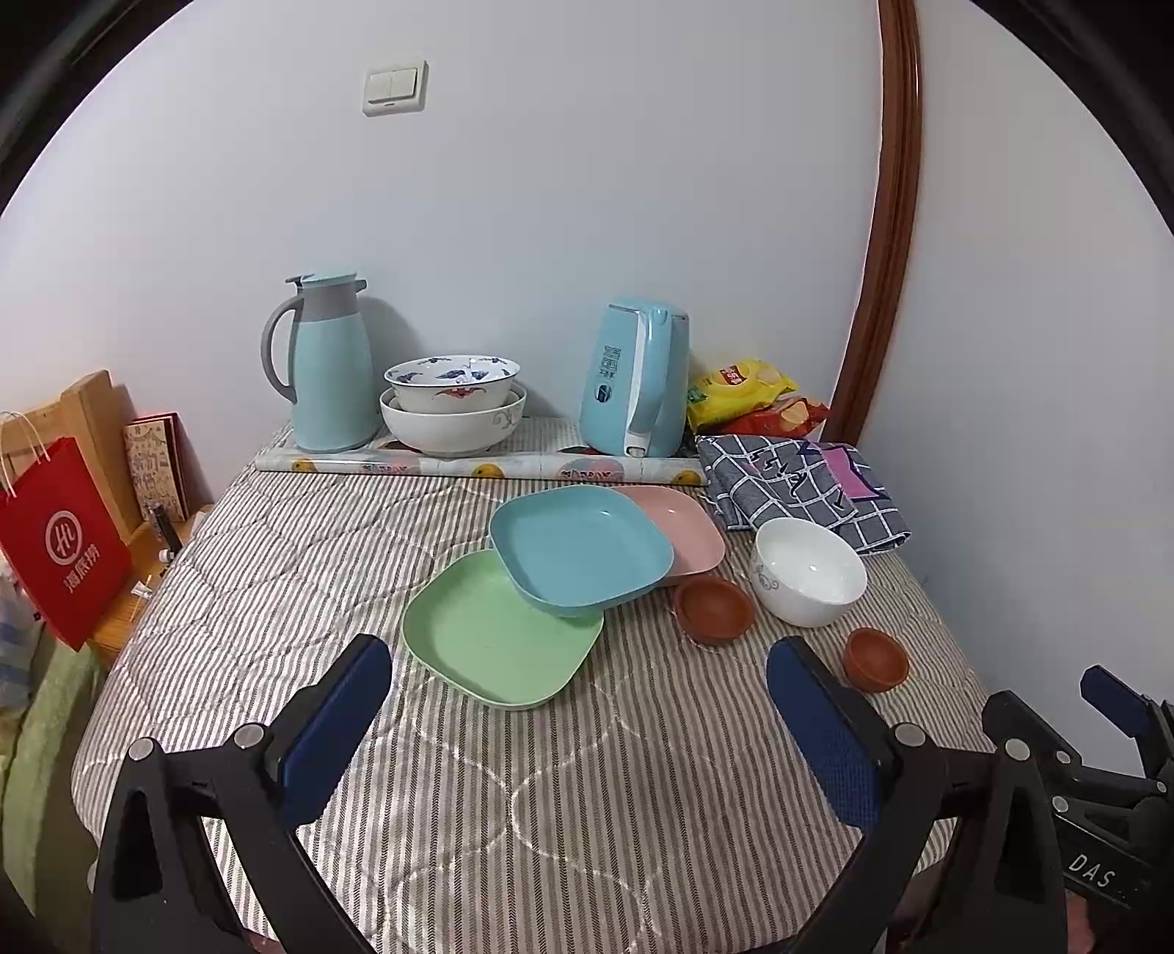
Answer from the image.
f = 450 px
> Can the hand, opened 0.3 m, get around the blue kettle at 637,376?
Yep
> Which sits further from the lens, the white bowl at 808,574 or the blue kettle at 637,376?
The blue kettle
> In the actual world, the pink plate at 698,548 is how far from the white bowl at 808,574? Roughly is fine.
About 0.12 m
